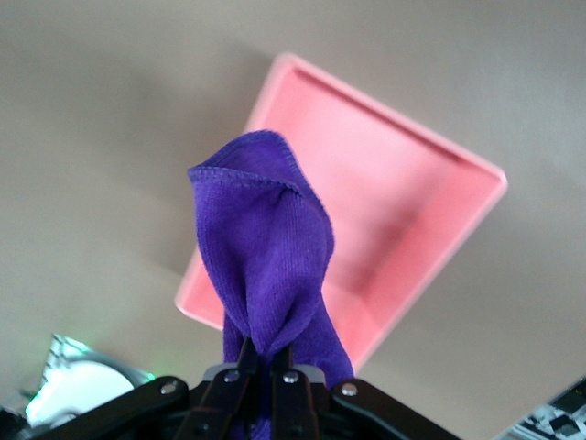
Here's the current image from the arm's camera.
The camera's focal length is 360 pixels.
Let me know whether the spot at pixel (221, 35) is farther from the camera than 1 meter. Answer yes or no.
no
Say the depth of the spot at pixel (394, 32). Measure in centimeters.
38.0 centimeters.
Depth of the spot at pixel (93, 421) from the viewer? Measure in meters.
Looks like 0.096 meters.
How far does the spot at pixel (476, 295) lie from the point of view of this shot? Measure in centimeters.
Roughly 51.2 centimeters from the viewpoint.
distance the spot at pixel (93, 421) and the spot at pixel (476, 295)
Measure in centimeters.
My estimate is 52.7 centimeters.
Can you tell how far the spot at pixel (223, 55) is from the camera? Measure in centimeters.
The depth is 40.4 centimeters.
